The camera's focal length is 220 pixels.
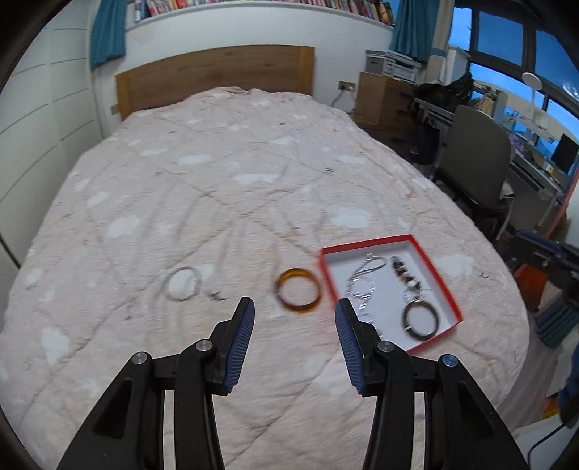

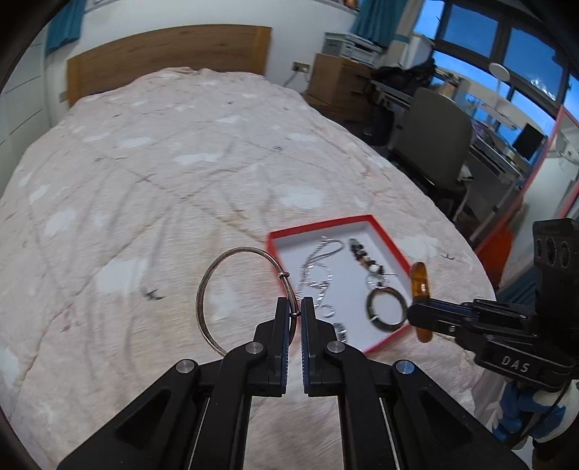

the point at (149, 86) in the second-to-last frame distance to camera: 106 centimeters
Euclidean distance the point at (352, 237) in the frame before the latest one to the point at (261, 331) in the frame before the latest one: 26 centimeters
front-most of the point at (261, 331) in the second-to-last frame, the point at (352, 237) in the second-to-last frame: the point at (261, 331) in the second-to-last frame
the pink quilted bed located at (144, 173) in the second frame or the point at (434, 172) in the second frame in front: the pink quilted bed located at (144, 173) in the second frame
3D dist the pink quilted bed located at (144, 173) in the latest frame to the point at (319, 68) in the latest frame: 172 centimeters
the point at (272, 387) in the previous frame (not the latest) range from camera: 25 centimeters
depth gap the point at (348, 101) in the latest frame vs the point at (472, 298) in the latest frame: 110 centimeters
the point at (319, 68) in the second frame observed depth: 140 centimeters
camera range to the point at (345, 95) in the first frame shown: 161 centimeters
